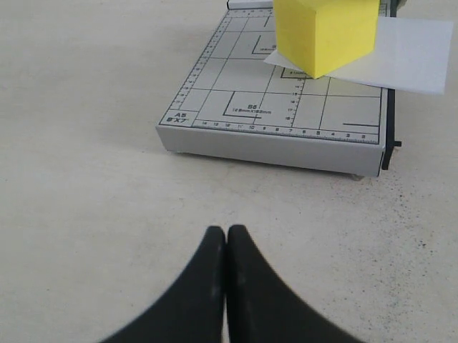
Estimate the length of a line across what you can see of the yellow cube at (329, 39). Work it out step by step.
True span ≈ 8.3 cm
Opposite edges: (276, 39), (375, 39)
Apparent span = 375 - 276 = 99 px
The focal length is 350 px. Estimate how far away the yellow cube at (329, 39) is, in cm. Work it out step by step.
Distance = focal length · true span / apparent span = 350 · 8.3 / 99 = 29.3 cm
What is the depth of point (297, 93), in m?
0.29
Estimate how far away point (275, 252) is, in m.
0.24
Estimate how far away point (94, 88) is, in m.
0.43
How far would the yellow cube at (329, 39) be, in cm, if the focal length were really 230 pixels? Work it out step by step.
Distance = focal length · true span / apparent span = 230 · 8.3 / 99 = 19.3 cm
